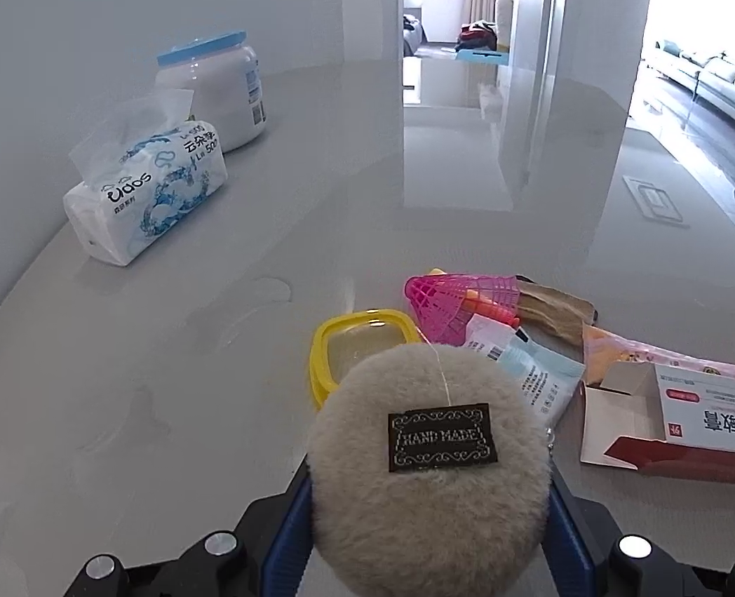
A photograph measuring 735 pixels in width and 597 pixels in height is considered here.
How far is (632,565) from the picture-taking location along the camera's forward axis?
0.054 m

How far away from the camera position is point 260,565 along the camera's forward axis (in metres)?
0.066

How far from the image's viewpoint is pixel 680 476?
172 mm

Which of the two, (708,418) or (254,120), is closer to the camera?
(708,418)

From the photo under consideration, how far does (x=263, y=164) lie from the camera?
0.497 m

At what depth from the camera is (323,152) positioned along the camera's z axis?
50.4cm

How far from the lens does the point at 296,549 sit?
3.11 inches

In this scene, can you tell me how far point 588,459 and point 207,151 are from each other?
433 millimetres

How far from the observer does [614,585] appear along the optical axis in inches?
2.10

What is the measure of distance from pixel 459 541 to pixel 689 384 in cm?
18.5

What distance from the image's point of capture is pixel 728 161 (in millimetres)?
2403

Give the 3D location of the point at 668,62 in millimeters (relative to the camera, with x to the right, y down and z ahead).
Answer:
(3929, -3502, 4221)

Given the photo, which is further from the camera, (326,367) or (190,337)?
(190,337)

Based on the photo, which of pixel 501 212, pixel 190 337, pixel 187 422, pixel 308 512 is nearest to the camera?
pixel 308 512

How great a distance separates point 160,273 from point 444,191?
276 millimetres

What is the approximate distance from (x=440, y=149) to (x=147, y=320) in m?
0.367

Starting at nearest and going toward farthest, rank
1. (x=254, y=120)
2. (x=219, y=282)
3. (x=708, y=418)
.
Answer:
1. (x=708, y=418)
2. (x=219, y=282)
3. (x=254, y=120)

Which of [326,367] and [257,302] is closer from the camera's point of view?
[326,367]

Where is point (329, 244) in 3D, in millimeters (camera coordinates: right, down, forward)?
(-32, -45, 356)

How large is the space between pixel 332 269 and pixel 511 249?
144 millimetres

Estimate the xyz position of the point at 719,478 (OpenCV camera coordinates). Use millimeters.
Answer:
(193, 95, 163)

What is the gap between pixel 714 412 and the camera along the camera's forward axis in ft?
0.540

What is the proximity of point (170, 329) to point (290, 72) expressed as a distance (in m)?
0.843
